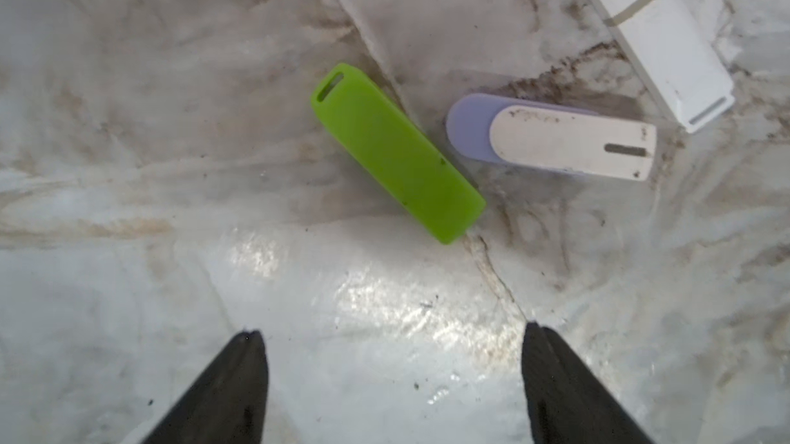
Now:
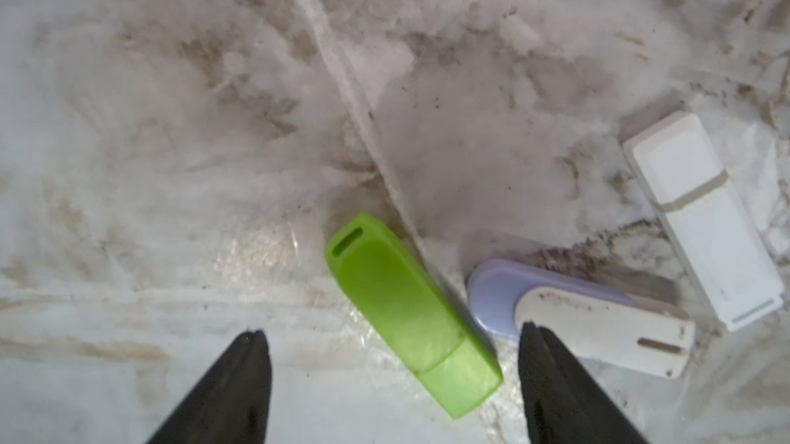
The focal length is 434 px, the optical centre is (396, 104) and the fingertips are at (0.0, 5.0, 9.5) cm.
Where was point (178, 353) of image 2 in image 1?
[182, 224]
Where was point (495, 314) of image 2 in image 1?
[472, 138]
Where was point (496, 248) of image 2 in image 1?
[469, 86]
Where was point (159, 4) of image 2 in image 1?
out of view
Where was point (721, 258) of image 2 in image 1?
[673, 61]
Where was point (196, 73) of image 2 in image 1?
out of view
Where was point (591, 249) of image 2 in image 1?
[556, 77]
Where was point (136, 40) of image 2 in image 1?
out of view
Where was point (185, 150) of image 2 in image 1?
[173, 26]
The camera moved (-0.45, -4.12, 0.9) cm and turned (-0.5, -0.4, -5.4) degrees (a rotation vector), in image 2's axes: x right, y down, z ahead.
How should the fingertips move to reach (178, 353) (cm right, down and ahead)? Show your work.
Same point in image 1: (182, 224)
Lens distortion: small
Corrected for the turn = (182, 224) rotated by (0.5, 0.4, 5.4) degrees = (176, 199)
Shift in y = 199 - 353 = -154 px
Pixels from centre = 199 - 104 = 95 px
Depth = (focal length * move down - pixels from centre * move ahead) / shift = (434 * (-4.12) - 95 * 0.9) / (-154) = (-1788.08 - 85.5) / (-154) = -1873.58 / (-154) = 12.2 cm
Right of the camera ≈ -6.1 cm
Down from the camera ≈ 6.5 cm
Offset = (right, down, depth) - fingertips = (-6.1, 6.5, 12.2) - (0.0, 5.0, 9.5) = (-6.1, 1.5, 2.7) cm
Between the fingers? no
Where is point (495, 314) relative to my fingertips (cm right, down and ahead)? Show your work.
Same point in image 1: (472, 138)
Lens distortion: small
Corrected for the turn = (472, 138) rotated by (0.5, 0.4, 5.4) degrees = (472, 141)
Shift in y = 141 - 314 = -173 px
Pixels from centre = 141 - 104 = 37 px
Depth = (focal length * move down - pixels from centre * move ahead) / shift = (434 * (-4.12) - 37 * 0.9) / (-173) = (-1788.08 - 33.3) / (-173) = -1821.38 / (-173) = 10.5 cm
Right of the camera ≈ 2.4 cm
Down from the camera ≈ 4.7 cm
Offset = (right, down, depth) - fingertips = (2.4, 4.7, 10.5) - (0.0, 5.0, 9.5) = (2.4, -0.3, 1.0) cm
Between the fingers? maybe
